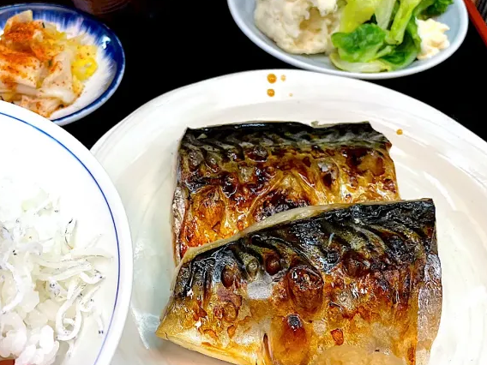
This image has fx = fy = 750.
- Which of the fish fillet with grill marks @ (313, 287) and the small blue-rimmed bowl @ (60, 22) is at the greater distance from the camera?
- The small blue-rimmed bowl.
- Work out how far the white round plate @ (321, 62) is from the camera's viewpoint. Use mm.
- Around 423 mm.
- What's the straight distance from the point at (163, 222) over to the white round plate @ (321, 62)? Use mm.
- Around 141 mm.
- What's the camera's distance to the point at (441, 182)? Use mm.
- Around 368 mm.
